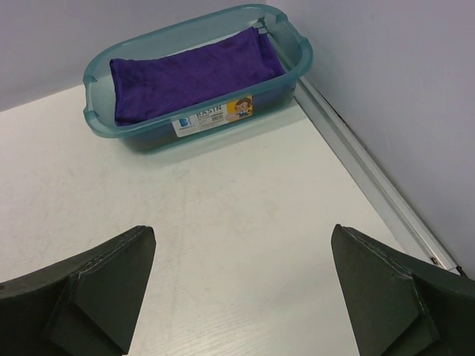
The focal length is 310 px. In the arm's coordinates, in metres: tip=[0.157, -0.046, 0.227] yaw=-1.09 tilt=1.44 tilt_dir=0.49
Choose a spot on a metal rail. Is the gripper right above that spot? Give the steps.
Metal rail: pixel (371, 183)
Spot straight below the gripper: (268, 318)
Offset right in the image ≈ 0.154 m
Offset up in the image ≈ 0.179 m
Image right, in the arm's axes = (cos(yaw), sin(yaw)) = (cos(-1.09), sin(-1.09)) = (0.462, -0.887)
Image up, in the arm's axes = (-sin(yaw), cos(yaw)) = (0.887, 0.462)
Move = offset right · image right + offset up · image up = 0.154 · (0.462, -0.887) + 0.179 · (0.887, 0.462) = (0.230, -0.054) m
Target = tip + move = (0.157, -0.046) + (0.230, -0.054) = (0.387, -0.100) m
Distance to move = √(0.230² + (-0.054)²) = 0.236 m
Lined up (within 0.02 m)? 0.236 ≥ 0.02, so no
